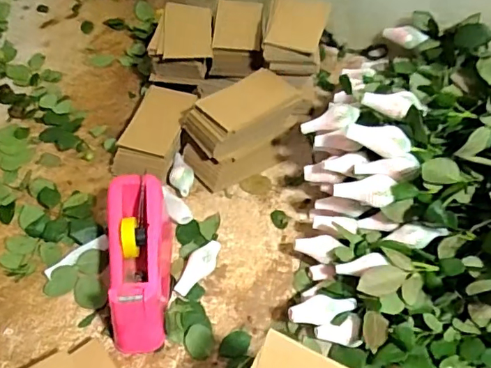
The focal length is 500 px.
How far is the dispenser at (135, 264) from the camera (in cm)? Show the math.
Endpoints: (139, 175), (141, 353)
Real size ≈ 22.3 cm
Size in the image = √((141 - 139)² + (353 - 175)²) = 178 px
Distance = focal length × real size / size in the image = 500 × 22.3 / 178 = 62.6 cm
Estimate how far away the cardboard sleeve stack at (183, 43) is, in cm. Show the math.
Endpoints: (181, 3), (181, 84)
Real size ≈ 14.1 cm
Size in the image = 84 - 3 = 81 px
Distance = focal length × real size / size in the image = 500 × 14.1 / 81 = 87.0 cm
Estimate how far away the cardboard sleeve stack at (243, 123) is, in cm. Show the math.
Endpoints: (182, 154), (302, 94)
Real size ≈ 20.9 cm
Size in the image = √((302 - 182)² + (154 - 94)²) = 134 px
Distance = focal length × real size / size in the image = 500 × 20.9 / 134 = 78.0 cm
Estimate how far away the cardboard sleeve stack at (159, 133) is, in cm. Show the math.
Endpoints: (168, 88), (137, 174)
Real size ≈ 14.3 cm
Size in the image = √((168 - 137)² + (174 - 88)²) = 91 px
Distance = focal length × real size / size in the image = 500 × 14.3 / 91 = 78.6 cm
